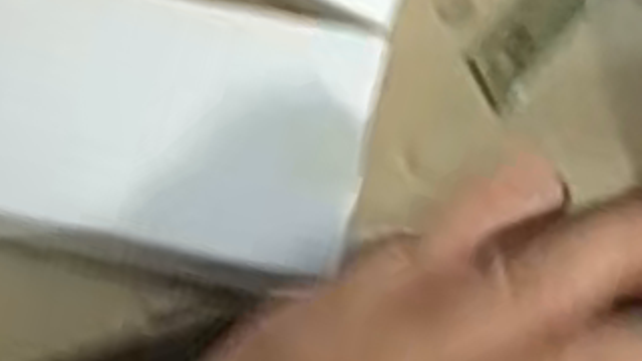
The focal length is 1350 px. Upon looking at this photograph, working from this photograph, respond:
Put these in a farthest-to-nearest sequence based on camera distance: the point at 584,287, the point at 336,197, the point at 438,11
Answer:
the point at 438,11 > the point at 336,197 > the point at 584,287

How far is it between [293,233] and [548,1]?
0.113 meters

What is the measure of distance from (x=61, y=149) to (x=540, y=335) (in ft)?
0.447

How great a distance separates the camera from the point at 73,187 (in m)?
0.332

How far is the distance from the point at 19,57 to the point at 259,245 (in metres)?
0.082

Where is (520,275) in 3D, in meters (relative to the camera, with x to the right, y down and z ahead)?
(0.039, 0.018, 0.267)

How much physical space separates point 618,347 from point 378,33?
0.122 metres

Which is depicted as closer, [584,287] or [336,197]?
[584,287]

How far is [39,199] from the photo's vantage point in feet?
1.084

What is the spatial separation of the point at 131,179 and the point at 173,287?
31 millimetres

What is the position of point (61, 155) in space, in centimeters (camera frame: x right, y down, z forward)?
(-6.5, -0.6, 33.5)

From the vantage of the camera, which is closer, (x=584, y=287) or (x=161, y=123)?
(x=584, y=287)

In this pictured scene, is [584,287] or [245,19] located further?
[245,19]

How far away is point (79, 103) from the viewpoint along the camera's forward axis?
1.120 ft

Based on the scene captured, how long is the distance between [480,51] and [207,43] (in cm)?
8.0

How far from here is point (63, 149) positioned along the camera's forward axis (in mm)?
336

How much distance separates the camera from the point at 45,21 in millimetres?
351

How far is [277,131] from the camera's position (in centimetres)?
33.7

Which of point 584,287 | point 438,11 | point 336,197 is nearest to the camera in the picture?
point 584,287

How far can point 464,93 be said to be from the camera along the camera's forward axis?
0.373m

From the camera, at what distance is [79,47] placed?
348 millimetres

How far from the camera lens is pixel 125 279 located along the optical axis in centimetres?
34.4

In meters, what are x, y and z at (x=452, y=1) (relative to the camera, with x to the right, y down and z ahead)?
(0.037, -0.051, 0.384)
